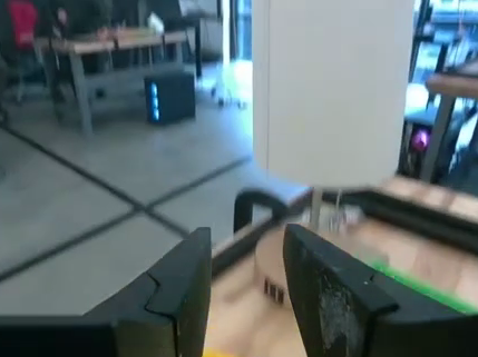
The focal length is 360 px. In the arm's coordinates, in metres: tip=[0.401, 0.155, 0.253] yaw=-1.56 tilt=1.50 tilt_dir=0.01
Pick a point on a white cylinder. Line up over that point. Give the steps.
White cylinder: at (333, 79)
Going straight down, the gripper lands: below the picture
Gap right in the picture ~ 0.087 m
Gap up in the picture ~ 0.226 m
Picture right, in the arm's axes = (cos(yaw), sin(yaw)) = (cos(-1.56), sin(-1.56)) = (0.011, -1.000)
Picture up, in the arm's axes = (-sin(yaw), cos(yaw)) = (1.000, 0.011)
Move = gap right * picture right + gap up * picture up = 0.087 * (0.011, -1.000) + 0.226 * (1.000, 0.011) = (0.227, -0.085) m
Goal = tip + move = (0.401, 0.155) + (0.227, -0.085) = (0.628, 0.070) m
Length of the move = sqrt(0.227**2 + (-0.085)**2) = 0.242 m
Lined up already (within 0.02 m)? 0.242 >= 0.02, so no
